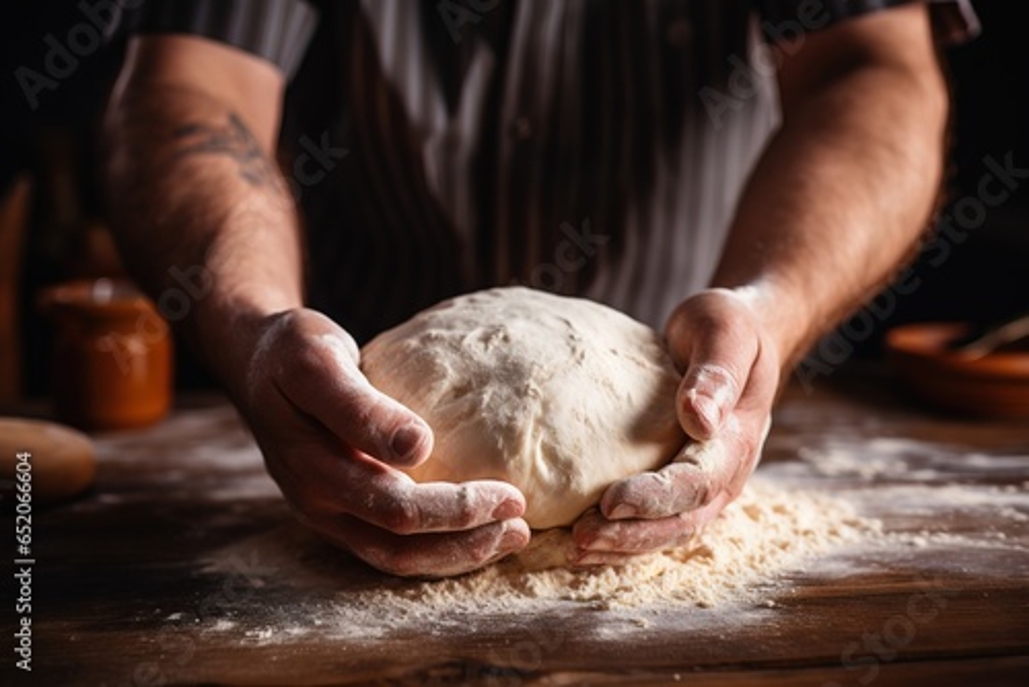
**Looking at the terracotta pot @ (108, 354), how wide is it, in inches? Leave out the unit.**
4

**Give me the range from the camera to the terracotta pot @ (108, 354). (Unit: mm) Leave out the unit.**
1190

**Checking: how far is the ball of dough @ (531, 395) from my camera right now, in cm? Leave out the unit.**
86

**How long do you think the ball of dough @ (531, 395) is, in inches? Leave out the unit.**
7

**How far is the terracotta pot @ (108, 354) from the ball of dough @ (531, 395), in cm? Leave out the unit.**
46

